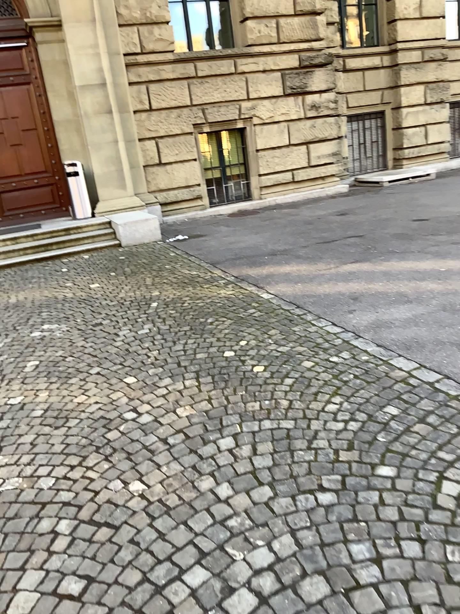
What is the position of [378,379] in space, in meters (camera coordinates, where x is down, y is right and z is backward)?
(0.47, 0.89, -3.03)

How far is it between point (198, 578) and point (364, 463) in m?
0.90

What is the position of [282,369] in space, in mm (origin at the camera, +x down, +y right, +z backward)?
(445, 347, -3283)

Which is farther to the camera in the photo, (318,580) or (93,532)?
(93,532)

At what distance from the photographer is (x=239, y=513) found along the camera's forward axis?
6.92 ft

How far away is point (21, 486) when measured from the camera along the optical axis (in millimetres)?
2463

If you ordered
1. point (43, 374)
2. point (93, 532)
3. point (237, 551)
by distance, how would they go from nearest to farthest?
1. point (237, 551)
2. point (93, 532)
3. point (43, 374)

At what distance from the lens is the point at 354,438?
2.48m

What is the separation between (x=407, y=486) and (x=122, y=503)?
1229mm

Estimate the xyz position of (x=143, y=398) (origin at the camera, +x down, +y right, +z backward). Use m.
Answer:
(0.61, -0.53, -3.15)

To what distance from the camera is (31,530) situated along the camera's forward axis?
2.17 m

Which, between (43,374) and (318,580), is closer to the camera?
(318,580)

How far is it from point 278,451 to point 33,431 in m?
1.45

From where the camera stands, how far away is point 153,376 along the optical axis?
3.42m

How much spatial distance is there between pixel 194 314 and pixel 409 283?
197 centimetres

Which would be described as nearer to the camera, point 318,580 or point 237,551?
point 318,580

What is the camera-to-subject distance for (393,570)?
5.73 ft

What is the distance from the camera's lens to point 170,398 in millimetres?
3109

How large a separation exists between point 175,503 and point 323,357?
1541 millimetres

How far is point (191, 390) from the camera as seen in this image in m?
3.16

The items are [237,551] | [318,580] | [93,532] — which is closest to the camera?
[318,580]

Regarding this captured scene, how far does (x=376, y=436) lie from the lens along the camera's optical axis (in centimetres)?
247

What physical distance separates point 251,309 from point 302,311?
0.46 meters
